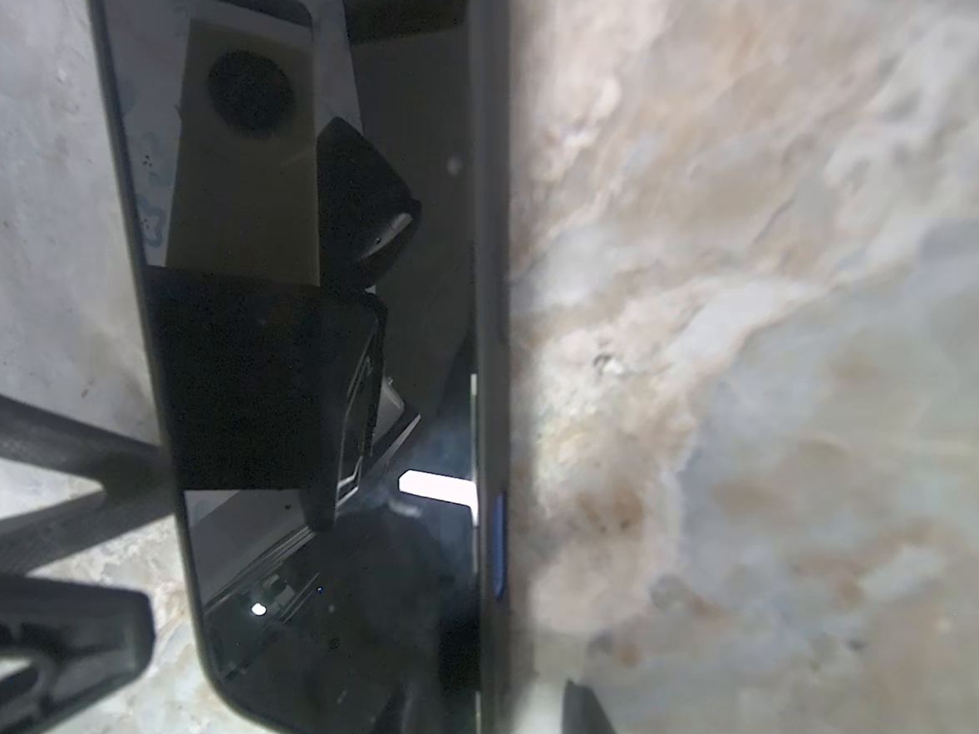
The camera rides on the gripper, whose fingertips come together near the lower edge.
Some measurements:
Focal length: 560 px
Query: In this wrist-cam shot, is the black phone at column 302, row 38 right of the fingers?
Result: nope
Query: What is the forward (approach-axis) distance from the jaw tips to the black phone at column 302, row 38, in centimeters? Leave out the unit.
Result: 3.6
